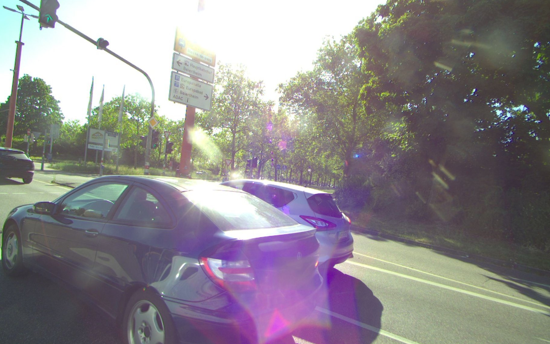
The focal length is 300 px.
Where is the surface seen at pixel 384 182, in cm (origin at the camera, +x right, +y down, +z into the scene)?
(595, 56, 1635)

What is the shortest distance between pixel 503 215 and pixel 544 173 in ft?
9.87

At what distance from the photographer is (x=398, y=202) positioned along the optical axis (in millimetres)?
15239

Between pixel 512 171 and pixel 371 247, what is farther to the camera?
pixel 512 171

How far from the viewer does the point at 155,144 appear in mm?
13124

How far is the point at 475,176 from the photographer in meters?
16.6

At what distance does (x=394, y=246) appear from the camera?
9.58 metres

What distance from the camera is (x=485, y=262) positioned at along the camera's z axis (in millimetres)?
8962

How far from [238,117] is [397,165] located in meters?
24.3

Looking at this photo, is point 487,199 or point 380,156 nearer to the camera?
point 487,199

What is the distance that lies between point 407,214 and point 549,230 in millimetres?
4765

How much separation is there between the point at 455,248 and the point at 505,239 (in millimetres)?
2835

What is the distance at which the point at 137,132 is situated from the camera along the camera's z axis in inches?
1664

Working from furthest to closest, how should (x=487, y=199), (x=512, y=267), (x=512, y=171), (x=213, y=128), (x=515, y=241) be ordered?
(x=213, y=128), (x=512, y=171), (x=487, y=199), (x=515, y=241), (x=512, y=267)

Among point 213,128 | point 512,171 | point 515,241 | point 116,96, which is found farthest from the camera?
point 116,96

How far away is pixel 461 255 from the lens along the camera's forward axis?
947 cm

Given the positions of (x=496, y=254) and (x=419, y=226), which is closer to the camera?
(x=496, y=254)

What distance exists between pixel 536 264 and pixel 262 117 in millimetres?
28986

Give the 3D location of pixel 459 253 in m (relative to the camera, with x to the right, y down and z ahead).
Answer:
(5.88, 2.49, 9.51)

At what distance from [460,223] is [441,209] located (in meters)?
1.33

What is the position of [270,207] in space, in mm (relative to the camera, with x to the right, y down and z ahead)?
(-39, 307, 2670)

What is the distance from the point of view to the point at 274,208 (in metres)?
2.83

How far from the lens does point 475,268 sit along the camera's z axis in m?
7.84
